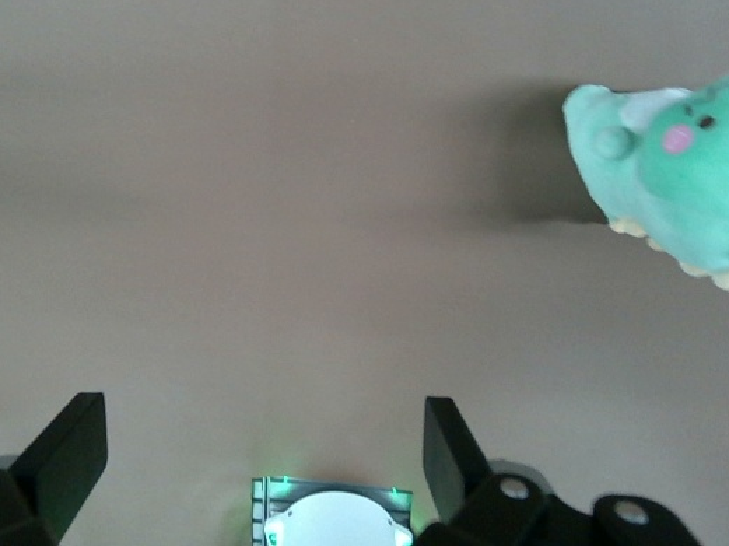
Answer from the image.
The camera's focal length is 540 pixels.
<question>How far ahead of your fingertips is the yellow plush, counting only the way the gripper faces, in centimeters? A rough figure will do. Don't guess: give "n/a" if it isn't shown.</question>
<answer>n/a</answer>
